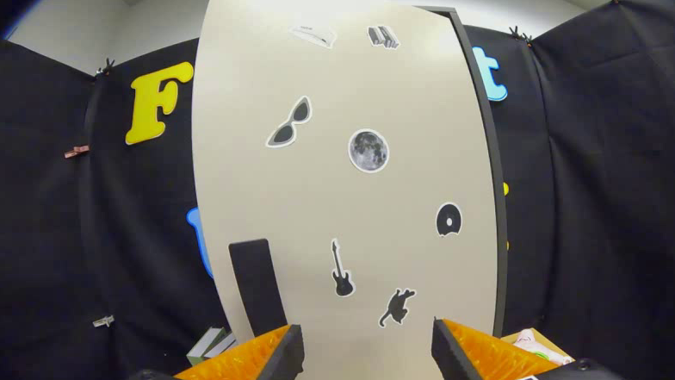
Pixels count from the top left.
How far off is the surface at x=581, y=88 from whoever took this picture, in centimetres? Depth: 70.6 centimetres.
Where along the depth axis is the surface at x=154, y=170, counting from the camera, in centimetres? It's about 77.9 centimetres away.
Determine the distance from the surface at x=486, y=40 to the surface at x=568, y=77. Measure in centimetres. About 39.4 centimetres apart.
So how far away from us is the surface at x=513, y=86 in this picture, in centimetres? 92.4 centimetres from the camera.
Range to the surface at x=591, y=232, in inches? 29.8 inches, roughly.
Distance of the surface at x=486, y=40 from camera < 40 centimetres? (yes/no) no
